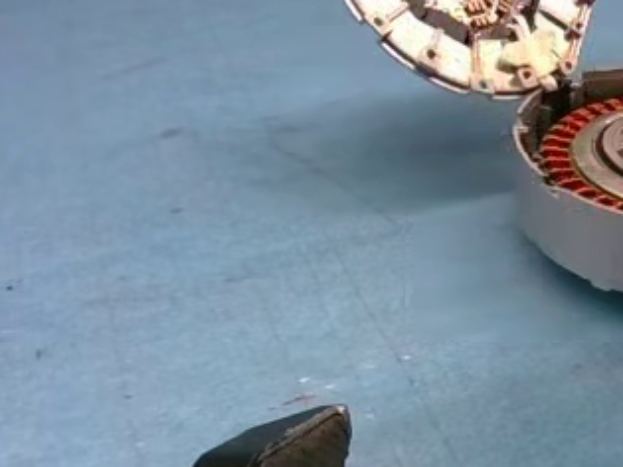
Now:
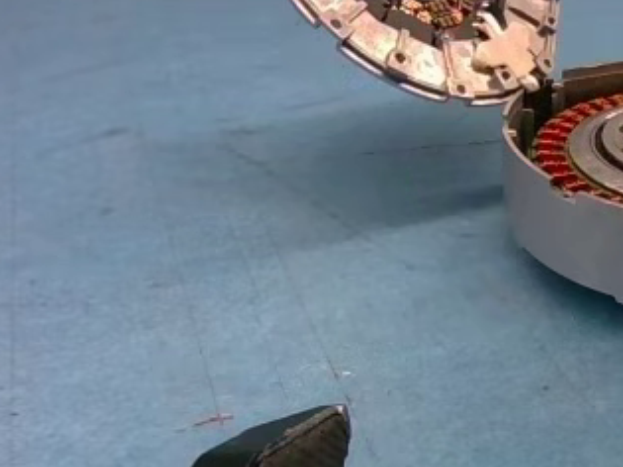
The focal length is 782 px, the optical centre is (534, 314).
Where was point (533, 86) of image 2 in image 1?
[551, 86]
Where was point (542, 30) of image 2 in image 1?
[569, 34]
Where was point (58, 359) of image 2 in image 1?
[157, 347]
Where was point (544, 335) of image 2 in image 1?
[574, 319]
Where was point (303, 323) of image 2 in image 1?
[364, 311]
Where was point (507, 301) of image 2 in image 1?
[539, 289]
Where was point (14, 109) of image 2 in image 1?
[75, 111]
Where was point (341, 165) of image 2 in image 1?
[380, 161]
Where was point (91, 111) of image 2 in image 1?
[146, 111]
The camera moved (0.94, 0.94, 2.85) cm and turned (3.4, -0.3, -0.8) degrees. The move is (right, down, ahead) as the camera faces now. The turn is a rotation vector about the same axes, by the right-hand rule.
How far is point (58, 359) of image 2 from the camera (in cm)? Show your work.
In image 1: (157, 347)
Lens distortion: too large to triangulate
Depth ≈ 17.2 cm
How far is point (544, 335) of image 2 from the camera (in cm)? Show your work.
In image 1: (574, 319)
Lens distortion: small
With the camera's turn undone = (574, 319) rotated by (-3.4, 0.3, 0.8) degrees = (578, 366)
Parallax in x = 578 − 544 = 34 px
Pixels from centre = 578 − 534 = 44 px
Depth = (focal length × move right − pixels from centre × move ahead) ÷ parallax = (782 × 0.94 − 44 × 2.85) ÷ 34 = (735.08 − 125.4) ÷ 34 = 609.68 ÷ 34 = 17.9 cm
